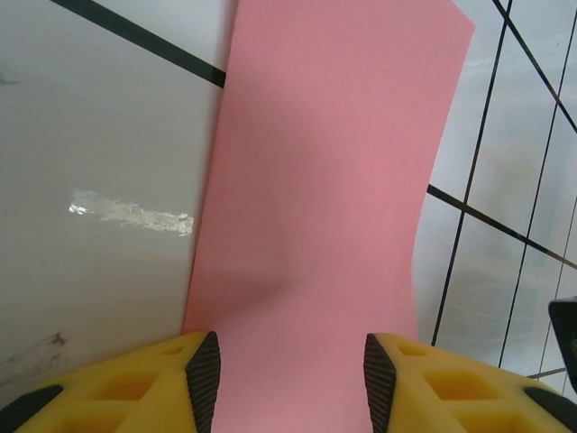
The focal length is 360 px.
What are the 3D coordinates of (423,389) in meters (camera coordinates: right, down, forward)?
(0.024, 0.030, 0.063)

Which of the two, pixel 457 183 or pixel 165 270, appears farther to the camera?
pixel 457 183

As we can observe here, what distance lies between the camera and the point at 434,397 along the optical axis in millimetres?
60

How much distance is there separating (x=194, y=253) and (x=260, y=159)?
0.102 ft

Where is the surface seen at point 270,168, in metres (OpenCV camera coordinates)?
(-0.005, -0.014, 0.100)

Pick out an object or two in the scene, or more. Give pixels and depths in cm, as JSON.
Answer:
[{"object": "pink paper", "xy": [334, 162], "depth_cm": 11.6}]

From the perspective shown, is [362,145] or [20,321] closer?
[20,321]

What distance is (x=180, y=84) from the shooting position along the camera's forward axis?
0.269 feet

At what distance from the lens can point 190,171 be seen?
0.282 feet

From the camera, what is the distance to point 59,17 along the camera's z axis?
0.217 feet

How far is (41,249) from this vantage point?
0.226ft

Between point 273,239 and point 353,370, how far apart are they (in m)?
0.068

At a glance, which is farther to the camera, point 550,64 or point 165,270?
point 550,64

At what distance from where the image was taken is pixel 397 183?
13.9 cm

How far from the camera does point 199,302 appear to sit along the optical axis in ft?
0.301

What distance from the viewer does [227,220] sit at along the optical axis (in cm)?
9.4

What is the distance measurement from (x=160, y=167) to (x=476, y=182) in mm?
161

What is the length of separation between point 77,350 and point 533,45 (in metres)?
0.264
